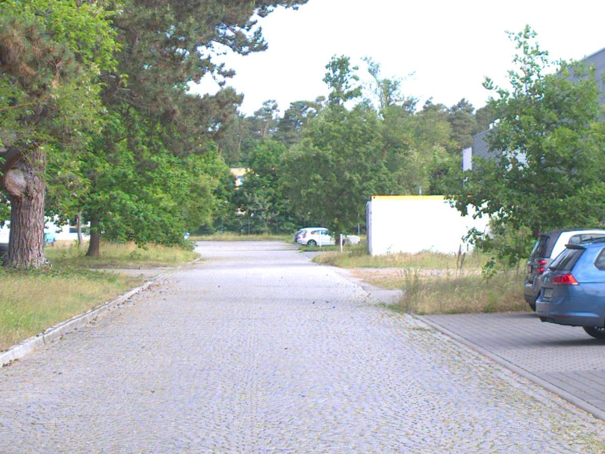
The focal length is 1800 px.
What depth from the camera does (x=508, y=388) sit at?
18.3 meters

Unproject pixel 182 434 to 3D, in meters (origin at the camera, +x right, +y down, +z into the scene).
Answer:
(-0.91, 1.57, 13.65)

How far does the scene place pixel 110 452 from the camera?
12.5 m

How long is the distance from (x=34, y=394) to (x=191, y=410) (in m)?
2.37

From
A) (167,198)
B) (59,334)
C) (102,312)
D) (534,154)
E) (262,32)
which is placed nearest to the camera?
(59,334)

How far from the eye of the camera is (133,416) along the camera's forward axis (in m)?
14.9

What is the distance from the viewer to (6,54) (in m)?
23.0

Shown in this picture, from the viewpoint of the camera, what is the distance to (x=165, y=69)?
4076 centimetres

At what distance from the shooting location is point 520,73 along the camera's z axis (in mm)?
36677

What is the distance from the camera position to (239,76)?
49.2 meters

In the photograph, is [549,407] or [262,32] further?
[262,32]

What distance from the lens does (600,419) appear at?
629 inches

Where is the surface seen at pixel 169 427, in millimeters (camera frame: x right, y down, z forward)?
(-1040, 1563, 14047)

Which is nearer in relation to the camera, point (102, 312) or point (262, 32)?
point (102, 312)

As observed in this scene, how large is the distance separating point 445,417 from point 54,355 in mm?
9583

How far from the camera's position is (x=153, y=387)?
703 inches

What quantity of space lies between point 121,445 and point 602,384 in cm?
776

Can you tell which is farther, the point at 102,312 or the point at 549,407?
the point at 102,312

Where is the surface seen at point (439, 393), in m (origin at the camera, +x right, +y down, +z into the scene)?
(1.33, 1.60, 17.44)

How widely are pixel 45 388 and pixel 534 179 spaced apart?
20.1 m

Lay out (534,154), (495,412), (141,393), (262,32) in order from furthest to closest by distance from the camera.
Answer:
(262,32)
(534,154)
(141,393)
(495,412)

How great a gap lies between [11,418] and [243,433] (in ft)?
7.48

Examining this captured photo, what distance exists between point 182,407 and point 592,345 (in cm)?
1061
